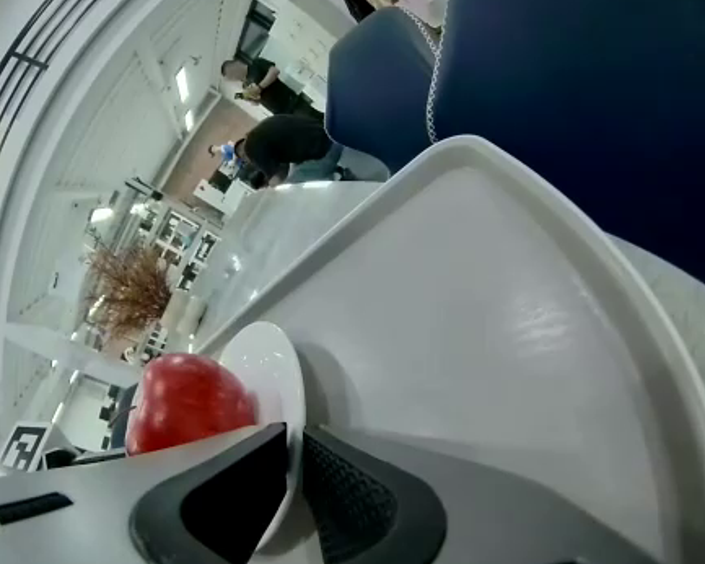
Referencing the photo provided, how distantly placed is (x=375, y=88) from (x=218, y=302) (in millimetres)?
533

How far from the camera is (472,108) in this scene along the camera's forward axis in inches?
10.99

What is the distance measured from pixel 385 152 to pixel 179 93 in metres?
4.68

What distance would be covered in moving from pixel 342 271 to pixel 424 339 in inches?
3.07

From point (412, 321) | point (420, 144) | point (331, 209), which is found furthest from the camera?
point (420, 144)

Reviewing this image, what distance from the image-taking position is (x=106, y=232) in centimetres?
157.0

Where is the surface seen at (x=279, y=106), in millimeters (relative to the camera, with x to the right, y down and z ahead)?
(-639, -1758, 2126)

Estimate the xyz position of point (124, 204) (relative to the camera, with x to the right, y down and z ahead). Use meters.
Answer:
(-2.063, -0.801, 1.654)

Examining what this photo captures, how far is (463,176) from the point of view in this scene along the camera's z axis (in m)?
0.13

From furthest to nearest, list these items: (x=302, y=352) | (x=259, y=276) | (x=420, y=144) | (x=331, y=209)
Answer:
1. (x=420, y=144)
2. (x=259, y=276)
3. (x=331, y=209)
4. (x=302, y=352)

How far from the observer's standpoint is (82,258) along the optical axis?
1534 millimetres

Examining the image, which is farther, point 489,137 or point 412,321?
point 489,137

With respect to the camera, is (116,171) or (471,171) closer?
(471,171)

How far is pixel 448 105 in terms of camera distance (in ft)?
0.98

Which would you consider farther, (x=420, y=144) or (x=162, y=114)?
(x=162, y=114)

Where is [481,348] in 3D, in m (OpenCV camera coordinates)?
(0.052, 0.025, 0.094)

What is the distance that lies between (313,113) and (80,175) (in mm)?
3114

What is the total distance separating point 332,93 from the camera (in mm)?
555

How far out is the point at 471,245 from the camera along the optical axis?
0.12m

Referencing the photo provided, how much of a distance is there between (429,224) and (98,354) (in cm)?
329.8

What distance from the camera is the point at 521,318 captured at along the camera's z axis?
0.09m

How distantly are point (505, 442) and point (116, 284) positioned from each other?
54.4cm

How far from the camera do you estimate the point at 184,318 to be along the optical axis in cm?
42.3
